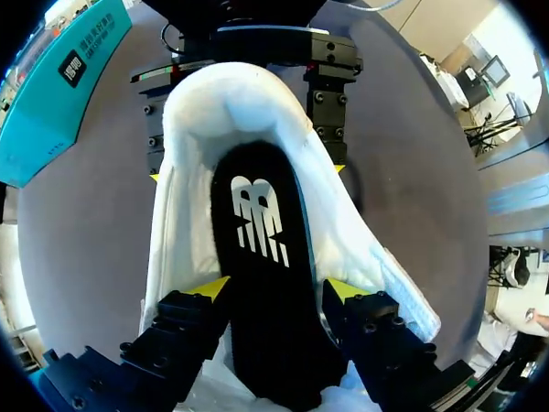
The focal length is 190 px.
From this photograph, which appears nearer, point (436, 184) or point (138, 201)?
point (138, 201)

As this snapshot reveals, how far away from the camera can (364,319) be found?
0.200 ft

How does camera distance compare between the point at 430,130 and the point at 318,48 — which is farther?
the point at 430,130

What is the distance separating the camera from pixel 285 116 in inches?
2.58

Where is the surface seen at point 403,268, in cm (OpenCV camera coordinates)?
(13.3, 6.5, 16.0)

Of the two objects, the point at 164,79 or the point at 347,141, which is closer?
the point at 164,79

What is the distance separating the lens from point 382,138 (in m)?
0.181

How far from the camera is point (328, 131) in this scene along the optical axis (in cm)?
9.9

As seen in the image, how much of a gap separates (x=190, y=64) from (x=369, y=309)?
150 mm

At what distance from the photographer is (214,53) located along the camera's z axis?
0.238 ft

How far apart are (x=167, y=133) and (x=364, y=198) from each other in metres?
0.165

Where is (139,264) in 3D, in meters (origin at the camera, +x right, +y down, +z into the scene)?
(-0.126, 0.054, 0.142)

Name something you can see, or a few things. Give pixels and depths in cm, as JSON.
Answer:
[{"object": "black insole", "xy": [258, 211], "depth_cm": 11.0}]

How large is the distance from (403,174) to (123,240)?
0.296 m

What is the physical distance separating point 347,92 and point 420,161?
0.122 m

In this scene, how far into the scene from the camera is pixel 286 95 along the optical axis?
0.197 feet

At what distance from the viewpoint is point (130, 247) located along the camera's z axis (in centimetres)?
14.4

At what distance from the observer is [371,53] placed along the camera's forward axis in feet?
0.688
